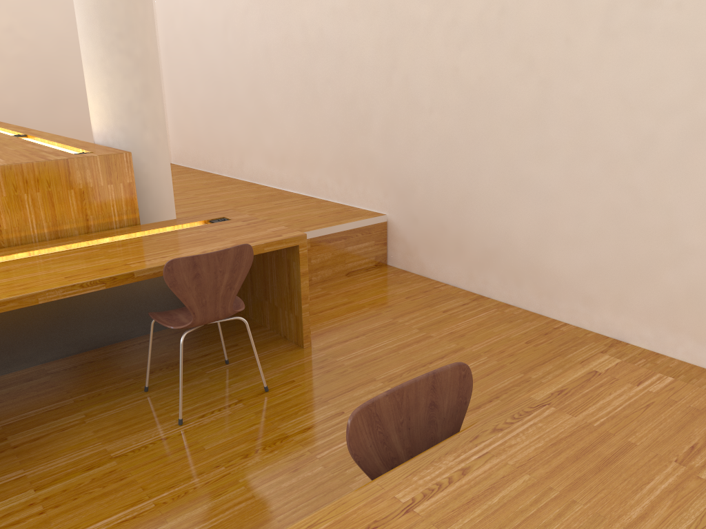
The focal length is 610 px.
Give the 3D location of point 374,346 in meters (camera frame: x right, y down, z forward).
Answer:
(0.11, 0.42, 3.16)

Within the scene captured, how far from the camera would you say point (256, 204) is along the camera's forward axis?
4.77m

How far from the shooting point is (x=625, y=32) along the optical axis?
2837mm

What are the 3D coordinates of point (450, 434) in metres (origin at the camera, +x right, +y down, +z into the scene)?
(0.23, 0.41, 1.46)

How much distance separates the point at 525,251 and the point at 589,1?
1.34 meters

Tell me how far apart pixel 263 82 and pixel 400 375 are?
334 cm

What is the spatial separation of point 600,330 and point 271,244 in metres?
1.80

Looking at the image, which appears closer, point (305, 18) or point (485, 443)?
point (485, 443)

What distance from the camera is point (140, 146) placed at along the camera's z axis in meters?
3.58

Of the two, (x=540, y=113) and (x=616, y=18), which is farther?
(x=540, y=113)

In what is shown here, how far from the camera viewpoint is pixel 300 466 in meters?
2.21

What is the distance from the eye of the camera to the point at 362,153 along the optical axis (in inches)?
175

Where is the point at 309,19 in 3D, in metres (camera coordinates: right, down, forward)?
(-0.33, -1.85, 4.61)

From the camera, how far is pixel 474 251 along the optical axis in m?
3.82

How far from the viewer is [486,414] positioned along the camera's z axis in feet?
8.27

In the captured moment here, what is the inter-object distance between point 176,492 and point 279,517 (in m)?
0.39

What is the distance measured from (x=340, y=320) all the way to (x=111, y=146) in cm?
168

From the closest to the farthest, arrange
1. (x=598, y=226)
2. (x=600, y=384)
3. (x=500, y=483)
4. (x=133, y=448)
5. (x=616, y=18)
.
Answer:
(x=500, y=483)
(x=600, y=384)
(x=133, y=448)
(x=616, y=18)
(x=598, y=226)

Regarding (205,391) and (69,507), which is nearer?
(69,507)

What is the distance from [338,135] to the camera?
4.62 meters

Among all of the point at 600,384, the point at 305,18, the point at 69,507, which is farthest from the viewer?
the point at 305,18

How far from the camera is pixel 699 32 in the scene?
8.54 ft

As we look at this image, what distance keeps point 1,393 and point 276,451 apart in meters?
1.38
